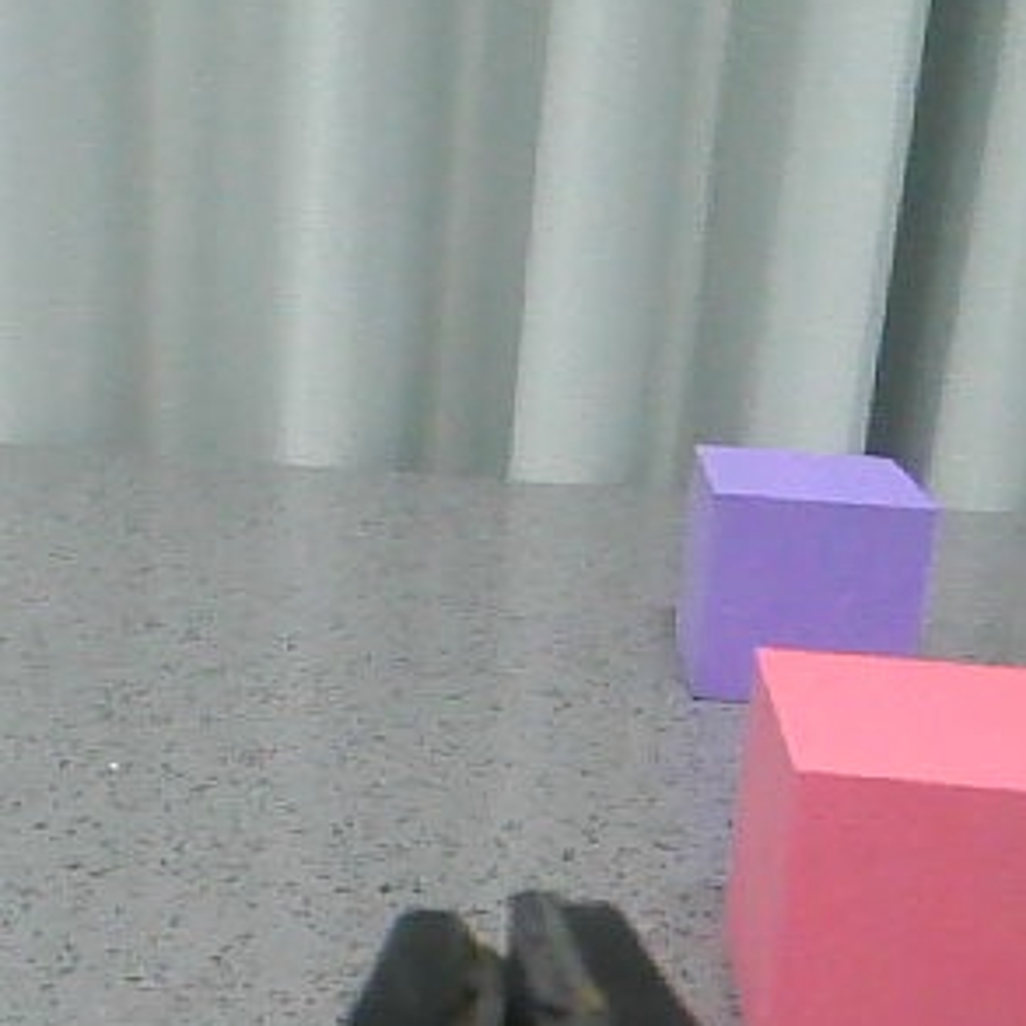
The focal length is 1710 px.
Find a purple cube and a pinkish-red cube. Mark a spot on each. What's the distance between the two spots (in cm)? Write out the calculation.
Purple cube: pixel (803, 548), depth ≈ 46.7 cm
Pinkish-red cube: pixel (943, 814), depth ≈ 28.1 cm
Offset in the image plane ≈ 5.3 cm
Depth offset = 46.7 − 28.1 = 18.6 cm
Distance = √(offset in the image plane² + depth offset²) = √(5.3² + 18.6²) = 19.3 cm
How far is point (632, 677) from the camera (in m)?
0.49
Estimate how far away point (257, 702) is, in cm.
45.3
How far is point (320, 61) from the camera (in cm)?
65.1
